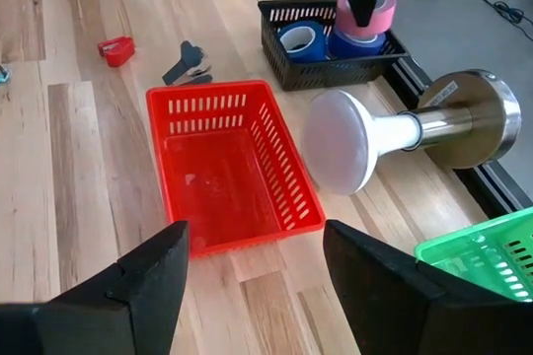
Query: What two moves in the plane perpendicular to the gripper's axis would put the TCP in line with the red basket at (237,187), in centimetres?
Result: left by 0.6 centimetres, down by 6.1 centimetres
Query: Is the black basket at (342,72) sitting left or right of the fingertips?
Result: right
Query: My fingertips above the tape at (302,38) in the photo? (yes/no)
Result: no
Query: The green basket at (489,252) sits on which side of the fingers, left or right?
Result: right
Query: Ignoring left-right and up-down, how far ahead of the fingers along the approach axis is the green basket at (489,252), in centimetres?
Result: 16.4 centimetres
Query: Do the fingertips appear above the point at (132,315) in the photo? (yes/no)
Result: yes
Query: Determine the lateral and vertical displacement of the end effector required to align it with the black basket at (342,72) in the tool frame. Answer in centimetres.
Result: right by 11.8 centimetres, up by 4.0 centimetres
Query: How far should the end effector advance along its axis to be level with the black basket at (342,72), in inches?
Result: 11.7 inches
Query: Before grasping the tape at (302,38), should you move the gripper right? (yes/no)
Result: yes
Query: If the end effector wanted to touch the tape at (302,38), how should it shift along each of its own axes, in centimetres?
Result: right by 7.5 centimetres, up by 7.7 centimetres, forward by 32.8 centimetres
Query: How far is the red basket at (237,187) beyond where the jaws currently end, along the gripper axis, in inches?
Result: 7.3 inches
